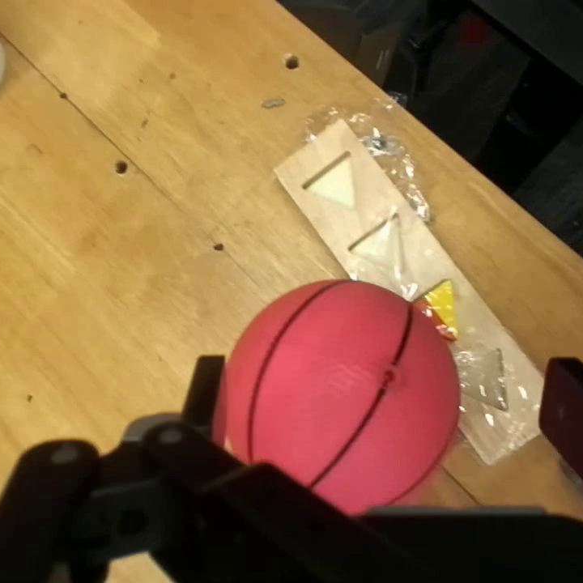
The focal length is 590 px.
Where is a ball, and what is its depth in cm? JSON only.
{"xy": [344, 388], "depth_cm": 24.7}
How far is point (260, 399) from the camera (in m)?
0.26
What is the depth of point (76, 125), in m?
0.41
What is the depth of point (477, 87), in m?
1.20
